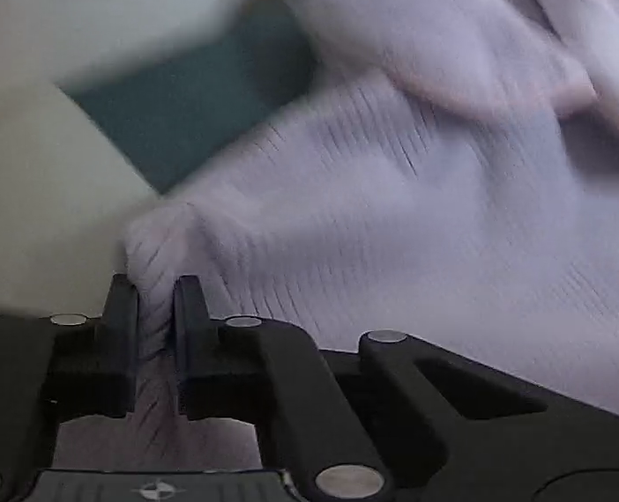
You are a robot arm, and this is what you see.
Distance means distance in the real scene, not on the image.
I want to know how far pixel (35,260) is from pixel (87,300). A rough figure will do.
~2 centimetres
Work out how far pixel (169,61) is from the camera's viewpoint. A rough figure will do.
~26 centimetres
Let me know whether pixel (355,74) is farther from the camera than 30 centimetres. Write 1 for yes and 0 for no.
0
Estimate how far from the lens pixel (589,434) is. A rough figure will do.
~7 centimetres
how far away is pixel (35,260) from the camera in this shot
A rough figure will do.
~20 centimetres
Tell me how far it is between pixel (589,434) and pixel (355,74). A rough figure will do.
~17 centimetres
Find the distance between pixel (169,61) and pixel (97,197). A rough figure will do.
~8 centimetres
